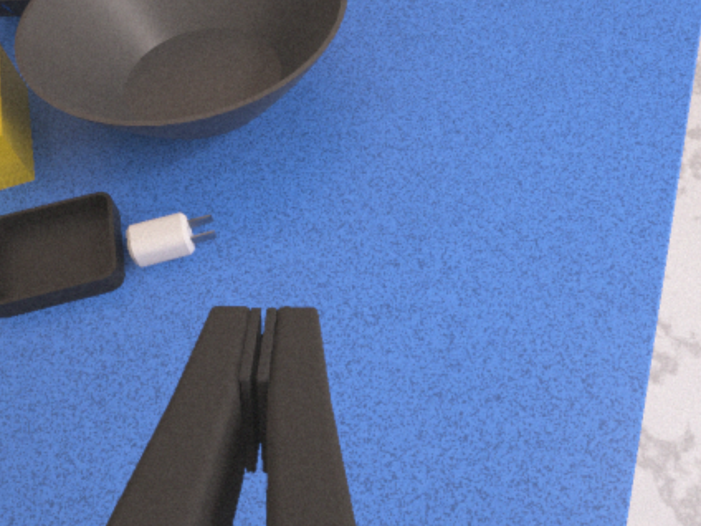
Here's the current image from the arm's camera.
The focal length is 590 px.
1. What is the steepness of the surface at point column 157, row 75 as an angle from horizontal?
0 degrees
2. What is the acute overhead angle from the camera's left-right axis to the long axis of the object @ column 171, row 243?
16 degrees
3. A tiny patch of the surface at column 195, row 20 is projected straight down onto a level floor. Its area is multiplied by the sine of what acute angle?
44 degrees
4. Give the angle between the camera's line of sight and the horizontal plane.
57 degrees
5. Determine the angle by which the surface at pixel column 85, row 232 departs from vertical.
90 degrees
